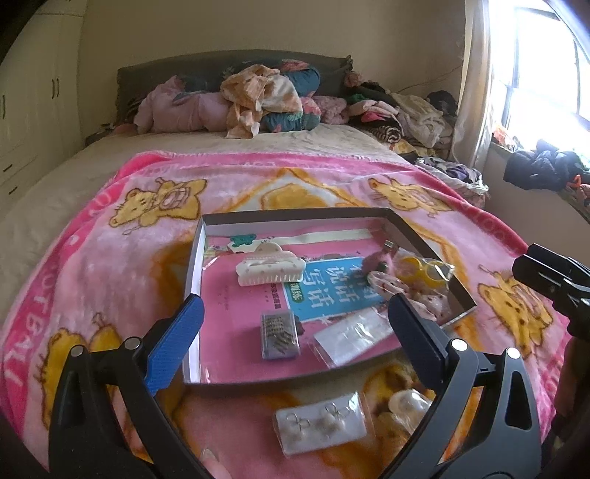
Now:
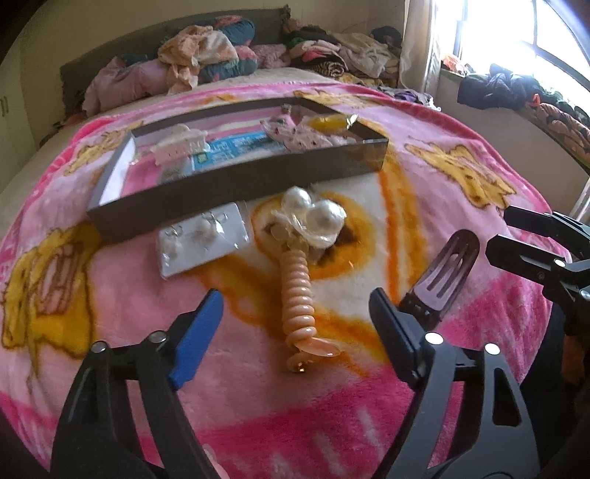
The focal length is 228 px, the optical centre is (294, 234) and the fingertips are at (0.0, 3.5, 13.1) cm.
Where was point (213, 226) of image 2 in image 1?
[337, 420]
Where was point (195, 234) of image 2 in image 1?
[317, 423]
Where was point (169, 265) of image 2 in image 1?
[291, 445]
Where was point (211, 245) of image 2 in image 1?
[333, 434]
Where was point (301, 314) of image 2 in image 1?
out of view
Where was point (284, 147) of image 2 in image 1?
[384, 303]
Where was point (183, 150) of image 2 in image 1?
[275, 279]
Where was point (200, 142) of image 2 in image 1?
[296, 275]
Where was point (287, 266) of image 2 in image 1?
[392, 448]
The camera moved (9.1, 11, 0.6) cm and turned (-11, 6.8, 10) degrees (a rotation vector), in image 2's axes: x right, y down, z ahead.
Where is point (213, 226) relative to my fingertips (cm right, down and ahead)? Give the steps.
In image 1: (337, 420)
Lens distortion: too large to triangulate
Estimated depth: about 14.5 cm
Right of the camera: about -5.4 cm
Down from the camera: about -0.6 cm
From the fingertips = (right, down, depth) - fingertips = (-5.4, -0.6, 14.5) - (0.0, 3.5, 13.1) = (-5.4, -4.1, 1.4) cm
If I closed now, would that point be between the fingertips? no
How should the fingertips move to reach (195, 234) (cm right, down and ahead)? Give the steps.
In image 1: (317, 423)
Lens distortion: too large to triangulate
Estimated depth: about 14.2 cm
Right of the camera: about -6.6 cm
Down from the camera: about 0.0 cm
From the fingertips = (right, down, depth) - fingertips = (-6.6, 0.0, 14.2) - (0.0, 3.5, 13.1) = (-6.6, -3.5, 1.1) cm
If I closed now, would that point be between the fingertips? no
